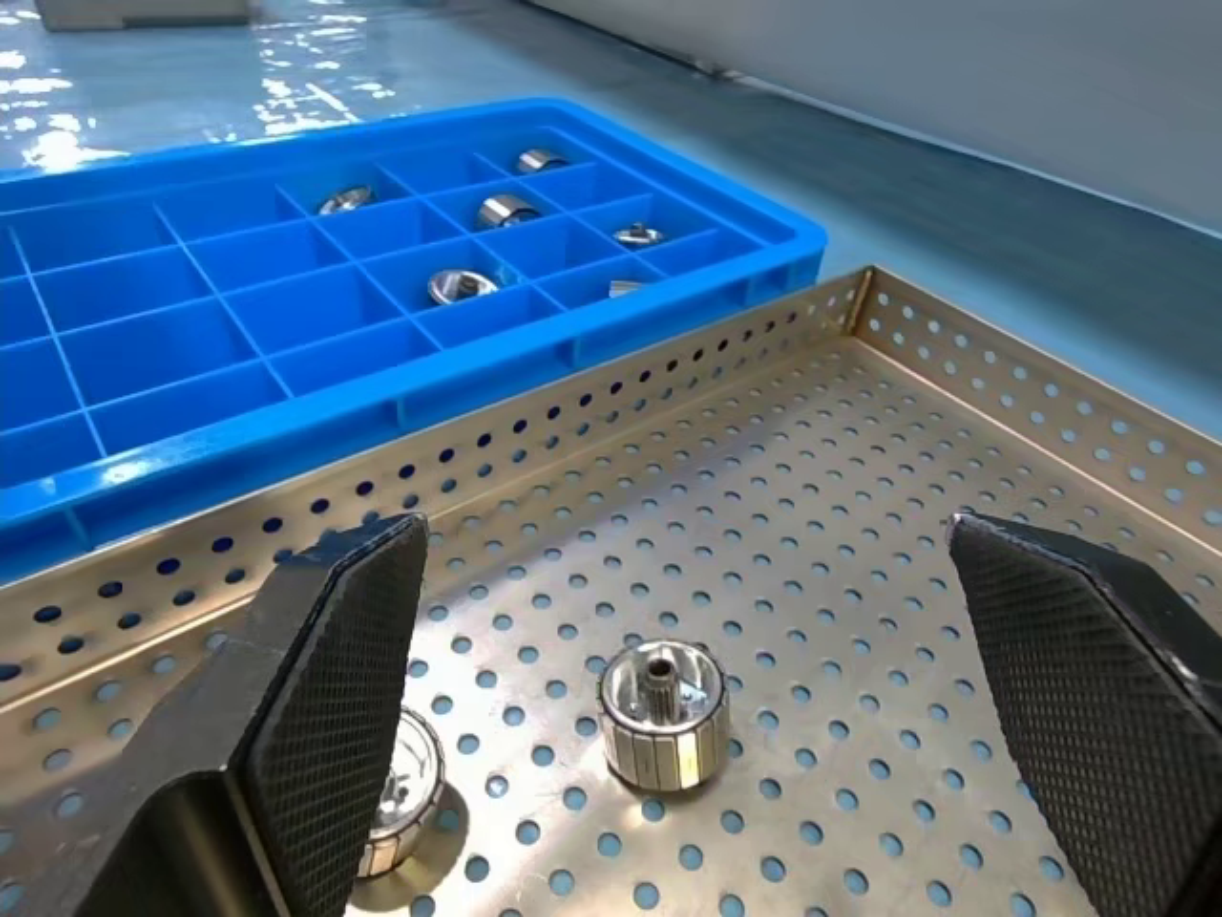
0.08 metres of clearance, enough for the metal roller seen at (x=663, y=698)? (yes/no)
yes
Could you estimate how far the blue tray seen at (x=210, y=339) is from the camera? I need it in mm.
I'd estimate 302 millimetres.
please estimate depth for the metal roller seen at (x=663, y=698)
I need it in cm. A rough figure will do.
19 centimetres.
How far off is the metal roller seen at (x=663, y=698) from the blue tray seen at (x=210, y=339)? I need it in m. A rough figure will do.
Straight line: 0.23 metres.
